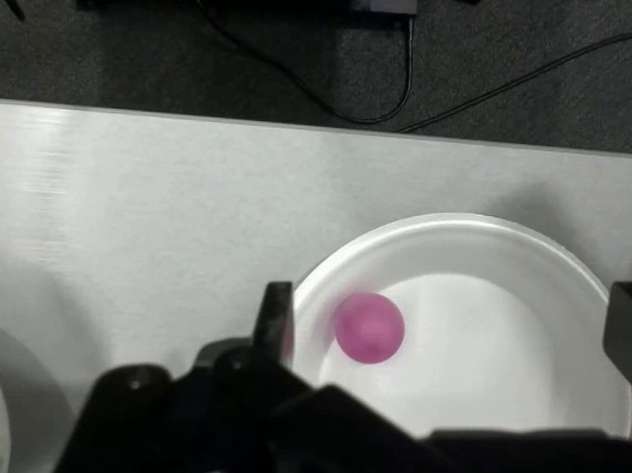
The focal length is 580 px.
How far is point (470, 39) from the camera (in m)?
1.086
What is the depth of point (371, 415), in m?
0.093
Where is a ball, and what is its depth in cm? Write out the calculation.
Position in the image: (370, 327)
Edge pixels: (342, 301), (394, 353)
Size in the image = √((394 − 342)² + (353 − 301)²) = 74 px
Actual size ≈ 4.1 cm
Distance = focal length × actual size / size in the image = 580 × 4.1 / 74 = 32.1 cm
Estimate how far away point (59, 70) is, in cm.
103.5
